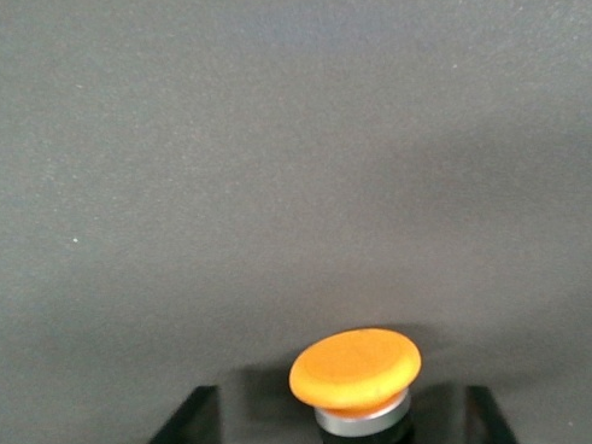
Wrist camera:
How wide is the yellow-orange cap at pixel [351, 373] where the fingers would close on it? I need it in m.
0.04 m.
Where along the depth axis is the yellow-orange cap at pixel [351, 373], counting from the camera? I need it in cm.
13 cm.
